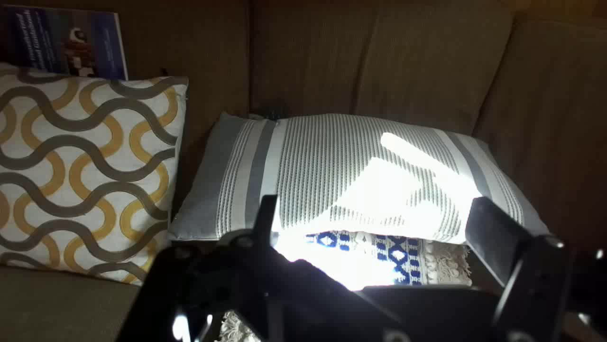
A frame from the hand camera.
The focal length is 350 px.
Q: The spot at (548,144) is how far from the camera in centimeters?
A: It's 77.7 cm away.
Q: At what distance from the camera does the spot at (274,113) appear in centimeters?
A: The depth is 79.4 cm.
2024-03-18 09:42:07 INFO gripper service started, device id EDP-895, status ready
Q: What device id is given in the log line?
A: The device id is EDP-895.
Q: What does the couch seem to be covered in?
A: It seems to be covered in brown fabric.
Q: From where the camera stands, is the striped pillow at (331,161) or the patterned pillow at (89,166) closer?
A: That's the striped pillow.
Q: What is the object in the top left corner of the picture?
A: It looks like a book or magazine with a blue cover.
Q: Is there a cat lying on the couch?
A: No, there is no cat on the couch.
